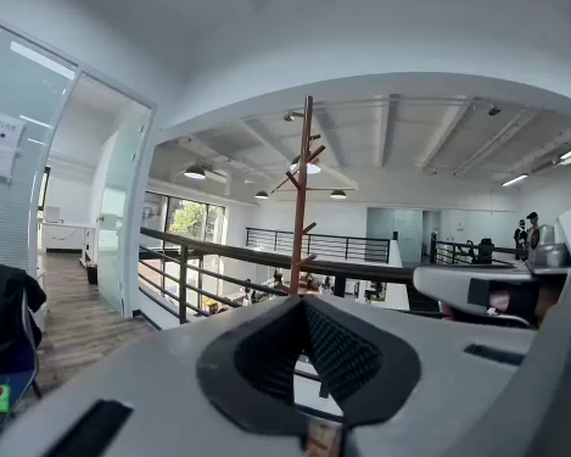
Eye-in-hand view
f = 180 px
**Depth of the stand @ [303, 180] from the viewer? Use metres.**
0.694m.

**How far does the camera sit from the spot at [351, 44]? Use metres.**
0.921m.

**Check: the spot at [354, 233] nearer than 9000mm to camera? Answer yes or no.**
Yes.

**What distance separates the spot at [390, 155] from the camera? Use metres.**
4.865m.

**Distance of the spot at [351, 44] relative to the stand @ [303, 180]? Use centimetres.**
126.7cm.

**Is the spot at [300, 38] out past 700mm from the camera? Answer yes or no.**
Yes.

